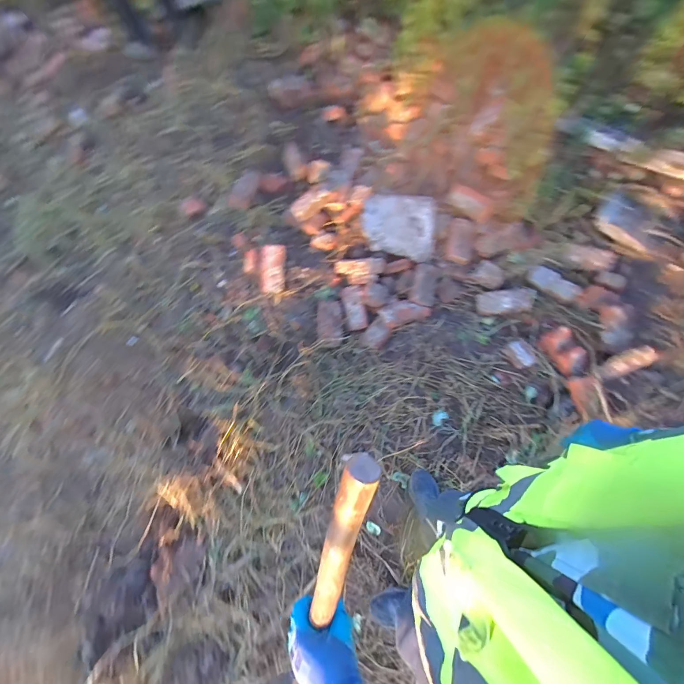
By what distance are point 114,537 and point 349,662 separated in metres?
1.36

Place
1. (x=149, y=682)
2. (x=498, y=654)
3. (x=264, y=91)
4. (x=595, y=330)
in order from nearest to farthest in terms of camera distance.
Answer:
(x=498, y=654)
(x=149, y=682)
(x=595, y=330)
(x=264, y=91)

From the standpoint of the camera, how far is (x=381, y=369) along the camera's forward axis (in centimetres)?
152.5

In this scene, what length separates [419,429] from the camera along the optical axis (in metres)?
1.32

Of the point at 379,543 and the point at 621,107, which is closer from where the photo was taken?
the point at 379,543

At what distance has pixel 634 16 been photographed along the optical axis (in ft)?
4.28

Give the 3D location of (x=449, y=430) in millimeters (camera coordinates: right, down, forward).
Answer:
(451, 373, 1342)

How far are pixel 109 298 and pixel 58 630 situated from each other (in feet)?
4.44

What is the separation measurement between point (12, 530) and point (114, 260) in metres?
1.25

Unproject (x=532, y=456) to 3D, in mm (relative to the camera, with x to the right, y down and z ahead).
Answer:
(815, 491, 1361)

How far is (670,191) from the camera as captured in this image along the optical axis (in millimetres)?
1628

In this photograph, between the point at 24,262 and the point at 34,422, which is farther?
the point at 24,262

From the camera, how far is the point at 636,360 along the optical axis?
4.478 ft

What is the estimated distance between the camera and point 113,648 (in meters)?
1.13

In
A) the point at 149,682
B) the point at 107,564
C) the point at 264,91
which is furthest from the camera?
the point at 264,91

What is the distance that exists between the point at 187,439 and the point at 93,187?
63.63 inches

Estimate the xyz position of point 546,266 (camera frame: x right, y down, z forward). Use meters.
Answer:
(1.068, -0.394, 1.668)

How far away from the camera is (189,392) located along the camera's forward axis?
150.0 cm

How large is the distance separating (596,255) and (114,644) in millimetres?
2674

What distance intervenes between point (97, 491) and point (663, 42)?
119.34 inches

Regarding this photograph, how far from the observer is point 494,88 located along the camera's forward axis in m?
1.60

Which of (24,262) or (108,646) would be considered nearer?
(108,646)

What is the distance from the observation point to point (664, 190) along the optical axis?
1637 millimetres
